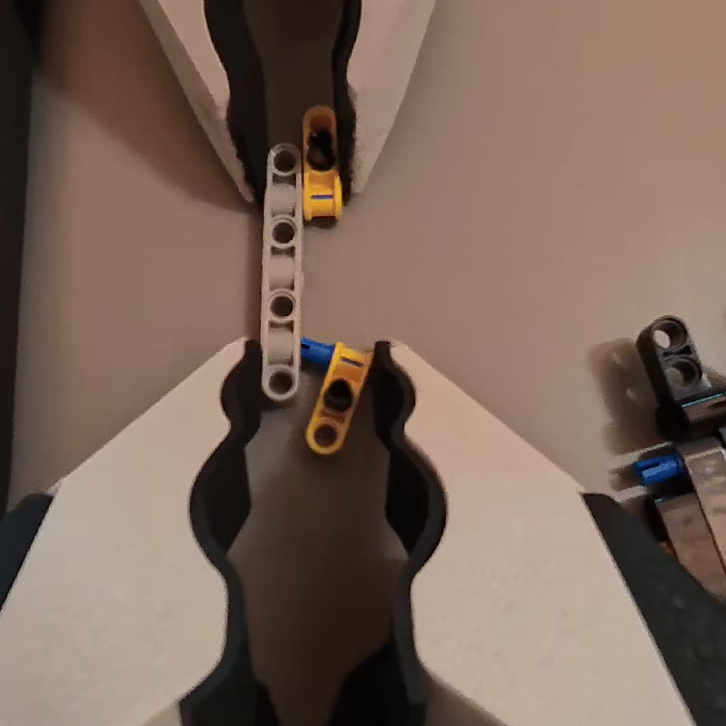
The surface at 339,485 is at a depth of 149 mm.
The depth of the surface at 408,478 is 102 mm.
From the lens, the surface at 303,408 is about 153 mm away.
Comparing the surface at 310,720 and the surface at 544,18, the more distant object is the surface at 544,18.
The segment joining the surface at 310,720 and the surface at 544,18 has a length of 161 mm.
From the lens, the surface at 649,224 is about 164 mm away.
The distance from the camera to the surface at 700,345 is 158 mm.
